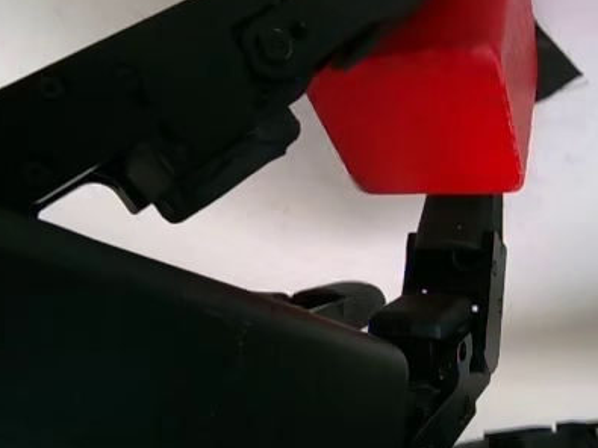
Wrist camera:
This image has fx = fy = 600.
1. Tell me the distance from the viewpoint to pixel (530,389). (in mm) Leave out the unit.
451
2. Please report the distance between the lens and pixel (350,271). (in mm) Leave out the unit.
342
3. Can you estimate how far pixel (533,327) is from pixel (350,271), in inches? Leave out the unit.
4.5
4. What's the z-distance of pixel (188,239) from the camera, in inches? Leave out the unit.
14.3
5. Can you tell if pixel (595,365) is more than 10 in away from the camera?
yes
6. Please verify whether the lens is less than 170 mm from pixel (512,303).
no
